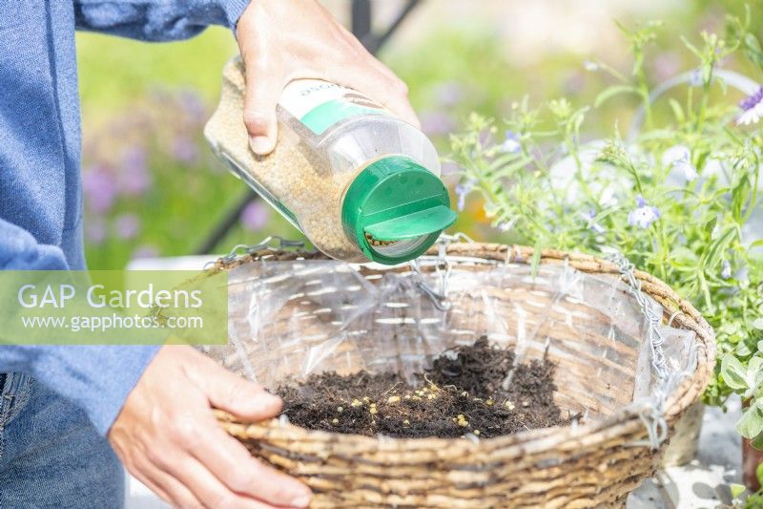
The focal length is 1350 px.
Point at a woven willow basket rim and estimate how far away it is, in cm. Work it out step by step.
Position in the image: (532, 437)
Edges: (216, 411), (711, 349)
Apparent size = sqrt((711 - 216)**2 + (411 - 349)**2) = 499 px
Actual size ~ 28.4 cm
Distance from the camera = focal length * actual size / apparent size = 1350 * 28.4 / 499 = 76.8 cm
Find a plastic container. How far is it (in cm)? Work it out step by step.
Position in the image: (340, 169)
Edges: (221, 100), (441, 230)
Apparent size = sqrt((441 - 221)**2 + (230 - 100)**2) = 256 px
Actual size ~ 17.6 cm
Distance from the camera = focal length * actual size / apparent size = 1350 * 17.6 / 256 = 92.8 cm
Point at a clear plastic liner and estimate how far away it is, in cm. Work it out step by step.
Position in the image: (425, 329)
Edges: (231, 310), (692, 345)
Apparent size = sqrt((692 - 231)**2 + (345 - 310)**2) = 462 px
Actual size ~ 35.9 cm
Distance from the camera = focal length * actual size / apparent size = 1350 * 35.9 / 462 = 104.9 cm
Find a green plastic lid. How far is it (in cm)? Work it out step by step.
Position in the image: (396, 210)
Edges: (346, 233), (444, 186)
Apparent size = sqrt((444 - 346)**2 + (233 - 186)**2) = 109 px
Actual size ~ 7.2 cm
Distance from the camera = focal length * actual size / apparent size = 1350 * 7.2 / 109 = 89.2 cm
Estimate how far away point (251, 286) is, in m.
1.024
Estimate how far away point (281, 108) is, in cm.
95.9
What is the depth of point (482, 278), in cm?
105.3
